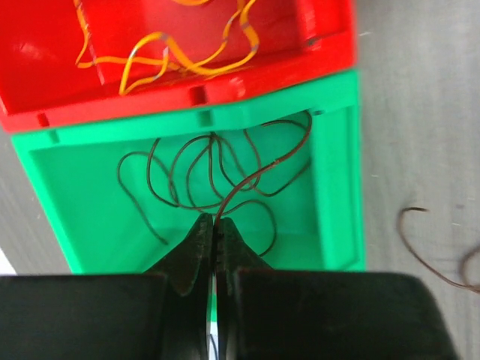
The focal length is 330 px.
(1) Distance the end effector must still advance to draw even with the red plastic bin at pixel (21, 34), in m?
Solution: About 0.094 m
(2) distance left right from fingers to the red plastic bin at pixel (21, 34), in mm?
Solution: 107 mm to the left
